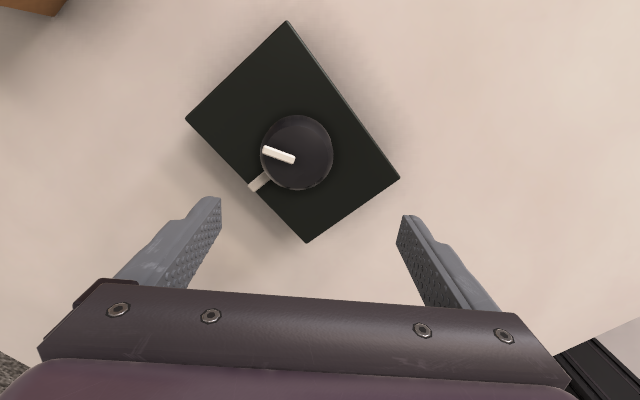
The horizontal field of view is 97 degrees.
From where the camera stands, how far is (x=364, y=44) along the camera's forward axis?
0.234 metres

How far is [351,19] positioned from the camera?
0.743ft

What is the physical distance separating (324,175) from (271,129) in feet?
0.159

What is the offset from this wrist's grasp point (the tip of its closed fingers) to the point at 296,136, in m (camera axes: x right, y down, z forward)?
(-0.011, -0.054, 0.025)

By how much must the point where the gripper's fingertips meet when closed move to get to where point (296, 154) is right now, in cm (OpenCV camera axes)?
(-1.1, -4.3, 2.8)

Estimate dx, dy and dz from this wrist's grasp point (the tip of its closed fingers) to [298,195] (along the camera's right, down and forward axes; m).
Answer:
(-0.013, -0.016, 0.070)

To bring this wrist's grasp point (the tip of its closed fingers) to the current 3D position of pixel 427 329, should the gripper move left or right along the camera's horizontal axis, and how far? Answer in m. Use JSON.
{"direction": "right", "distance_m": 0.031}

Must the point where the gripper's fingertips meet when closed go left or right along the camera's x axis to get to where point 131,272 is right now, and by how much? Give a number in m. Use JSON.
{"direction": "left", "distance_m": 0.057}

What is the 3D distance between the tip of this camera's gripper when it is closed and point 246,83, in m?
0.110

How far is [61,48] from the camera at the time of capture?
0.230 m

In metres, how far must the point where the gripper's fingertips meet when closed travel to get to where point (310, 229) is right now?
0.084

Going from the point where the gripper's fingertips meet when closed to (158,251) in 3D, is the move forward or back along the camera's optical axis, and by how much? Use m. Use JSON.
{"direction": "back", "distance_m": 0.058}

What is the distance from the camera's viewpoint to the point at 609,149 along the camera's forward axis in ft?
0.901

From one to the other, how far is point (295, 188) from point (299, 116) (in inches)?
2.00

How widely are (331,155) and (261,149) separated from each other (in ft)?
0.160

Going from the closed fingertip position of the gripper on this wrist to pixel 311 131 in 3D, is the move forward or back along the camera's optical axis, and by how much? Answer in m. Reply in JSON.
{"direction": "forward", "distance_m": 0.026}

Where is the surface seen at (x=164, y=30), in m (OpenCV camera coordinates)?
(-0.124, -0.135, 0.227)

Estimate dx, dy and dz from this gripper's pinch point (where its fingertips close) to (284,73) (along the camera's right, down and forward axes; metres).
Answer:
(-0.020, -0.099, 0.032)

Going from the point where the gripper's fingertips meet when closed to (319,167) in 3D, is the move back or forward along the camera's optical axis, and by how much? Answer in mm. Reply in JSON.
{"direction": "forward", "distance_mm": 34}

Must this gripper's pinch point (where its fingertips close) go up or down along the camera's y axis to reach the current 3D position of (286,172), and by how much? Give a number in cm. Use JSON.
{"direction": "up", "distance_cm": 3.1}
